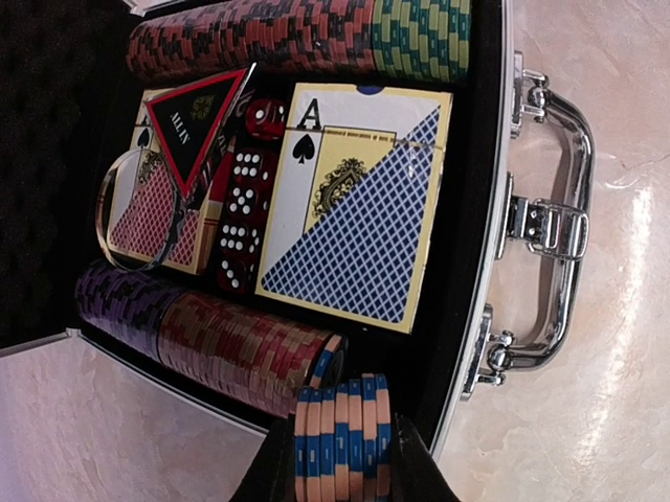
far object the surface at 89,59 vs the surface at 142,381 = The surface at 142,381.
